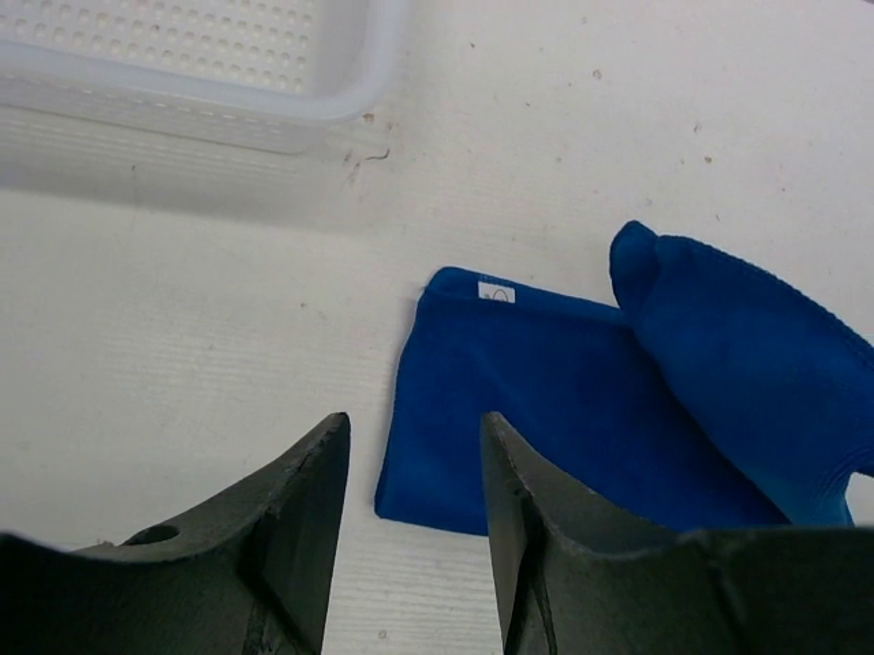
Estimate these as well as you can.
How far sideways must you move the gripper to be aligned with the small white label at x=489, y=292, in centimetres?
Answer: 4 centimetres right.
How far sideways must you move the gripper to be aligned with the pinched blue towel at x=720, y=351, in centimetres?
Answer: 13 centimetres right.
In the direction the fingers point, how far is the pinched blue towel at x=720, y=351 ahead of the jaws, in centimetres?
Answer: 7 centimetres.
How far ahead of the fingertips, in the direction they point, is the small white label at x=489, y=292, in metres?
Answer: Roughly 0.16 metres ahead of the tips.
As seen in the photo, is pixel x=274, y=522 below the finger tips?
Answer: Yes.
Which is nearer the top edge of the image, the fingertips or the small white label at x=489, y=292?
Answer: The small white label at x=489, y=292 is nearer the top of the image than the fingertips.
